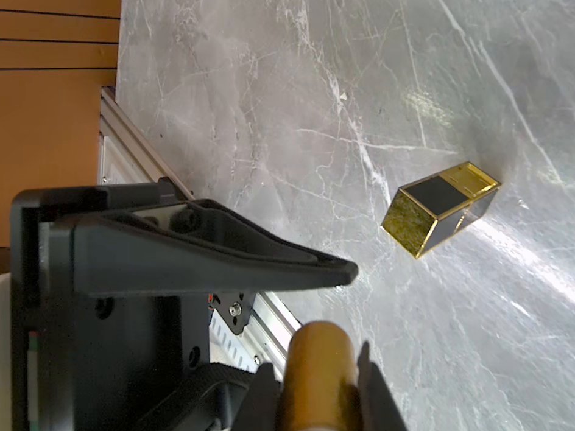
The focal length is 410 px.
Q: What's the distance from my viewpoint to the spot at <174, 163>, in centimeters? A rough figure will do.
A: Depth: 50cm.
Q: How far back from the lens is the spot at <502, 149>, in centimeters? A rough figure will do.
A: The spot at <502, 149> sits about 21cm away.
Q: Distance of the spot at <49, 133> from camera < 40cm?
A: no
